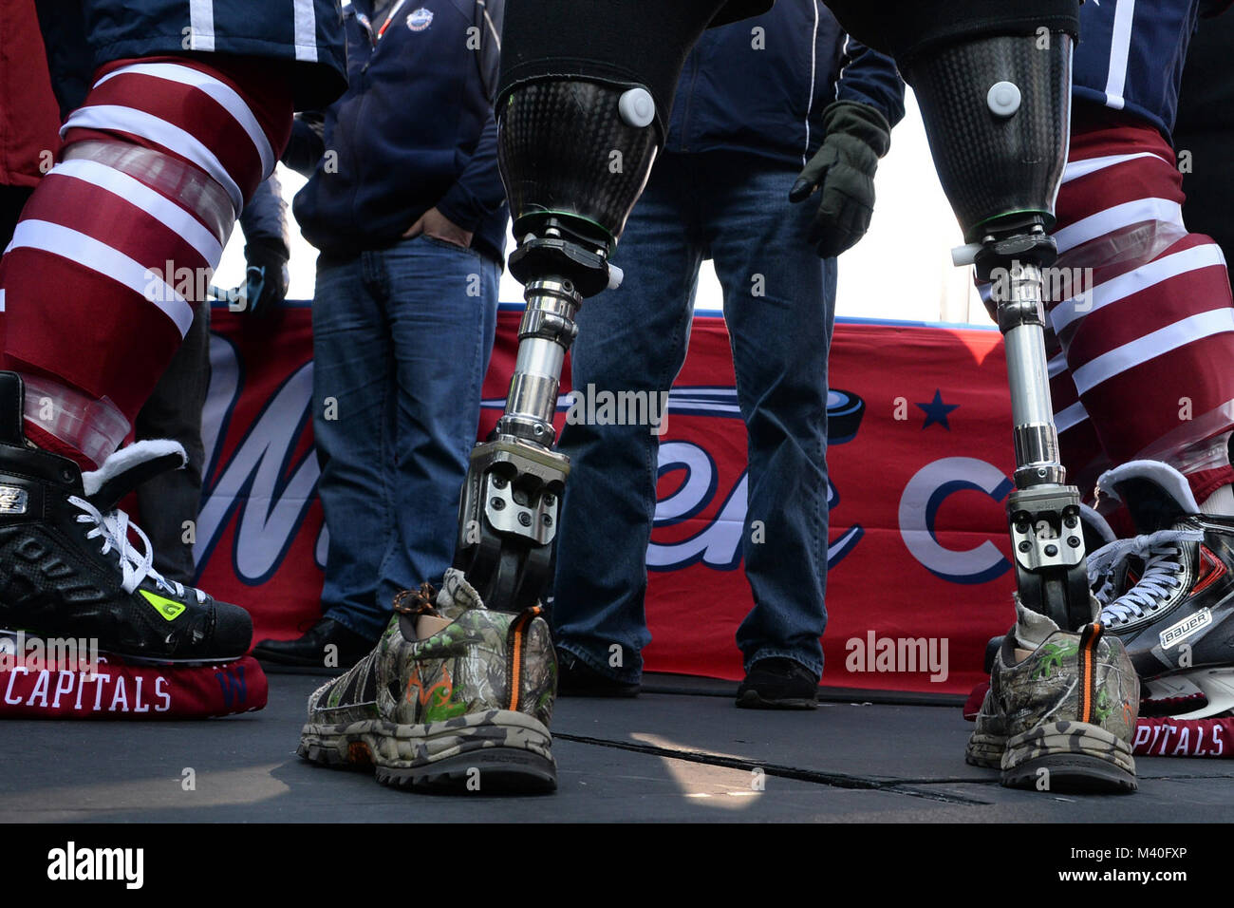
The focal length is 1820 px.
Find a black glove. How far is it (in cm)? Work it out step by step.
Position in the image: (844, 176)
Edges: (826, 257), (859, 104)
Size in the image = sqrt((859 - 826)^2 + (257 - 104)^2) = 157 px
Actual size: about 19.1 cm
Depth = focal length * actual size / size in the image = 1820 * 19.1 / 157 = 221.4 cm
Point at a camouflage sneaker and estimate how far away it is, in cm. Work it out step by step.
Position in the image: (445, 699)
Edges: (300, 734), (554, 674)
Size in the image = sqrt((554 - 300)^2 + (734 - 674)^2) = 261 px
Actual size: about 20.7 cm
Depth = focal length * actual size / size in the image = 1820 * 20.7 / 261 = 144.3 cm
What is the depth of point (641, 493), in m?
2.334
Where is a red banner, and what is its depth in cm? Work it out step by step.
Position in the image: (696, 578)
Edges: (209, 473), (999, 517)
Size in the image = sqrt((999 - 209)^2 + (517 - 473)^2) = 791 px
Actual size: about 125.2 cm
Depth = focal length * actual size / size in the image = 1820 * 125.2 / 791 = 288.1 cm
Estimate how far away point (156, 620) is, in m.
1.747
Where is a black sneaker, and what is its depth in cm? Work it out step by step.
Position in the image: (316, 648)
Edges: (253, 653), (375, 643)
Size in the image = sqrt((375 - 253)^2 + (653 - 643)^2) = 122 px
Actual size: about 17.1 cm
Depth = focal length * actual size / size in the image = 1820 * 17.1 / 122 = 255.1 cm
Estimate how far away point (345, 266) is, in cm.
269.0
